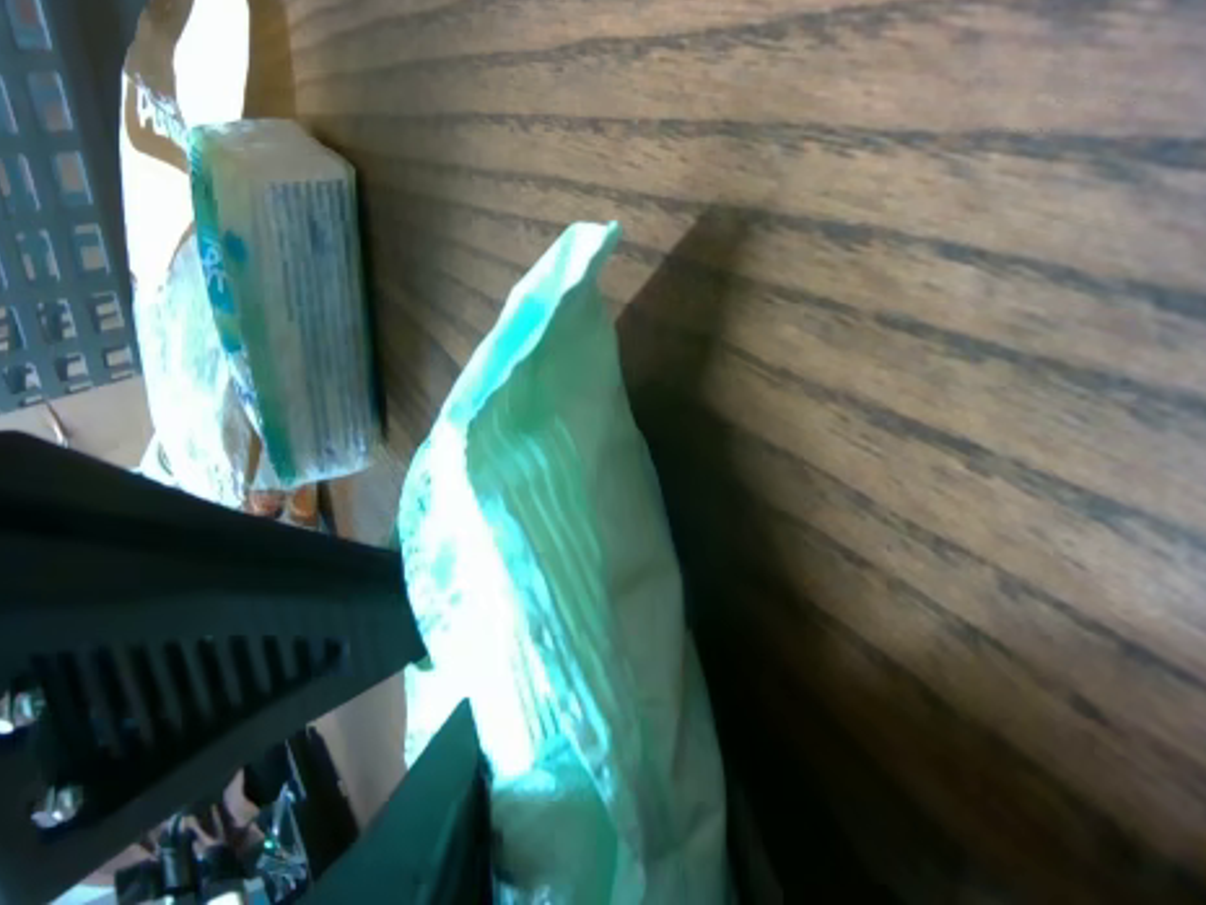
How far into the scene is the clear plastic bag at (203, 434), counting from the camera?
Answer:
about 291 millimetres
